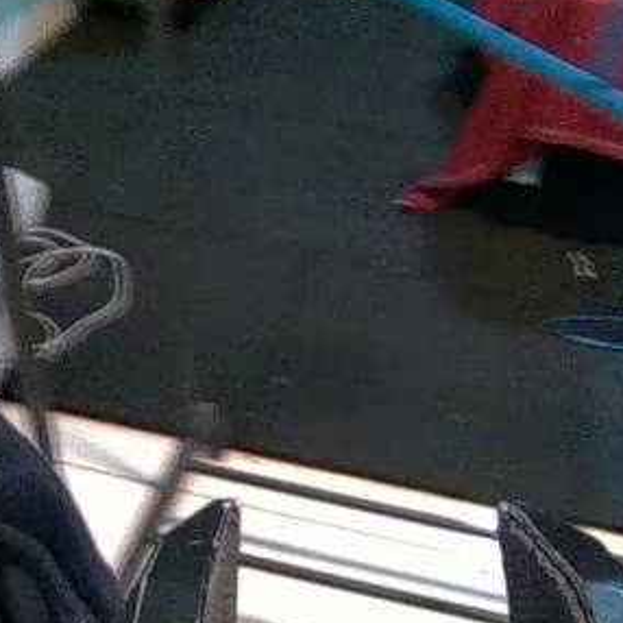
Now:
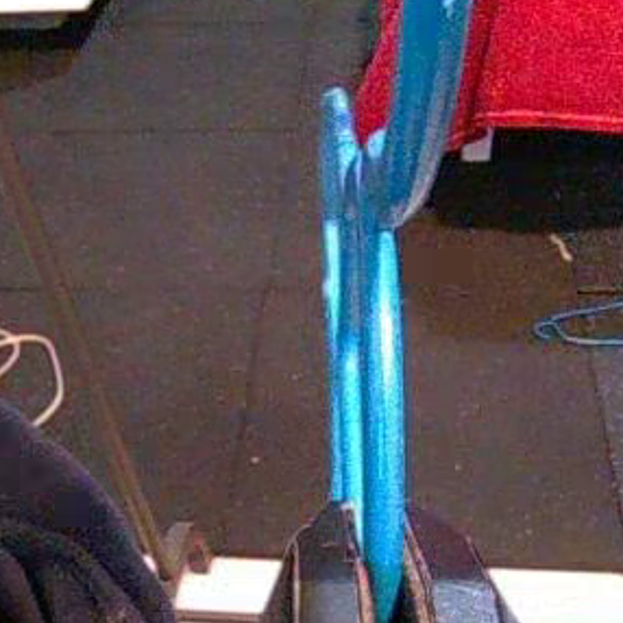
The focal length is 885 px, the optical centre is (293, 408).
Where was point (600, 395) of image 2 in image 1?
[588, 384]
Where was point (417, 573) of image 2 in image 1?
on the gripper
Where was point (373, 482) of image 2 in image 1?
moved
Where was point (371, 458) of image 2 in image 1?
moved
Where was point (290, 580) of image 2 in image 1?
on the gripper
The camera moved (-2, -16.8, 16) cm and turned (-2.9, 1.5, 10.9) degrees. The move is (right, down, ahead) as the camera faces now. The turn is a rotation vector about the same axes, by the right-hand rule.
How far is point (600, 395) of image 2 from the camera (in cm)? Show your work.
Match in image 1: (588, 384)
Lens distortion: small
With the camera's turn undone = (588, 384) rotated by (2.9, -1.5, -10.9) degrees = (550, 287)
Shift in y = 287 - 395 = -108 px
Pixels from centre = 287 - 408 = -121 px
Depth = (focal length * move down - pixels from centre * move ahead) / shift = (885 * (-16.8) - (-121) * 16) / (-108) = (-14868 - (-1936)) / (-108) = -12932 / (-108) = 119.7 cm
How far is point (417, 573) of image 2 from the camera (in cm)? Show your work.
Match in image 1: it moves with the camera, so can't triangulate
Estimated depth ≈ 8.5 cm
